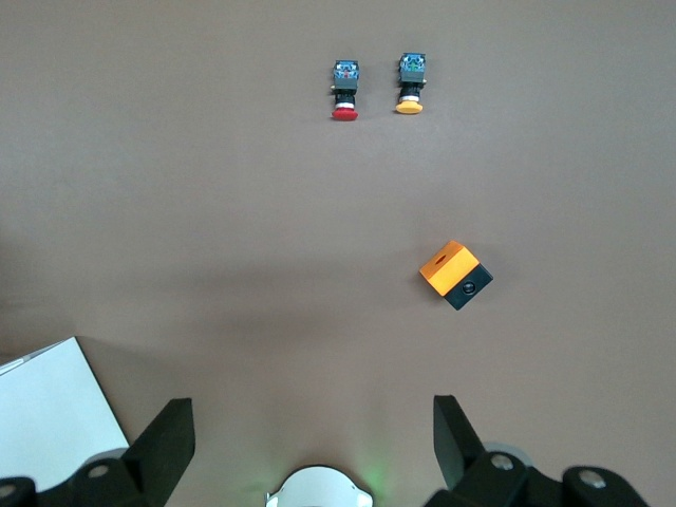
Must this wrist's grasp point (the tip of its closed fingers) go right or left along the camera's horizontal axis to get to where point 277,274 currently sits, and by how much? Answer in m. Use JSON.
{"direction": "left", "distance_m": 0.092}

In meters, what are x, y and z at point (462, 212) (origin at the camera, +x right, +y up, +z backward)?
(0.191, 0.067, -0.642)

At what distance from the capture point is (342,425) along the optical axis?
70.8 centimetres

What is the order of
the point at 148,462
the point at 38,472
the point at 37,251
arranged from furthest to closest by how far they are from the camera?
the point at 37,251
the point at 38,472
the point at 148,462

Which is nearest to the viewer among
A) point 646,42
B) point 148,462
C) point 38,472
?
point 148,462

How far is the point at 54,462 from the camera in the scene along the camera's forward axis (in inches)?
21.83

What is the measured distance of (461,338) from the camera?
2.221ft

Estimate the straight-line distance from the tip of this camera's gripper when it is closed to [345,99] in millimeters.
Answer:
516

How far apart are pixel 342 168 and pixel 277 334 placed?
11.48 inches

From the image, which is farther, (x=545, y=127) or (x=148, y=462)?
(x=545, y=127)

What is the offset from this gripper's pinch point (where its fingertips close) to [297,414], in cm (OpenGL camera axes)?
(-6.4, -21.6, -54.2)

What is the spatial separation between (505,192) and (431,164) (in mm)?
124

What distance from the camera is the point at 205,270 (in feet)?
2.183

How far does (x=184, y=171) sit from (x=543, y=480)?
25.18 inches

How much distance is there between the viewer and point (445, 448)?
137 mm

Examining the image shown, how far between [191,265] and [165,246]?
5.2 cm

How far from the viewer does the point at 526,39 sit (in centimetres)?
59.5

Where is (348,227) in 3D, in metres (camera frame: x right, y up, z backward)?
(0.012, 0.044, -0.649)

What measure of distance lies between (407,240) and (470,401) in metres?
0.302

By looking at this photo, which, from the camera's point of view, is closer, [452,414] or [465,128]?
[452,414]

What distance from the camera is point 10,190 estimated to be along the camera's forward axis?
0.648m

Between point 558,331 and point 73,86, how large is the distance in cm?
86.1

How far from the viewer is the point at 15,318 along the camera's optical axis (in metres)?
0.684

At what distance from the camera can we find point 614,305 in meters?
0.662

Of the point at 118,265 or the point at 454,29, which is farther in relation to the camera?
the point at 118,265

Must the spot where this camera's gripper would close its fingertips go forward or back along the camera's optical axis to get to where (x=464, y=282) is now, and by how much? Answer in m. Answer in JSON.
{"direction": "forward", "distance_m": 0.420}

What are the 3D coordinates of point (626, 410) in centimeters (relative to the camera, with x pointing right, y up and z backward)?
(49.0, -26.6, -69.3)
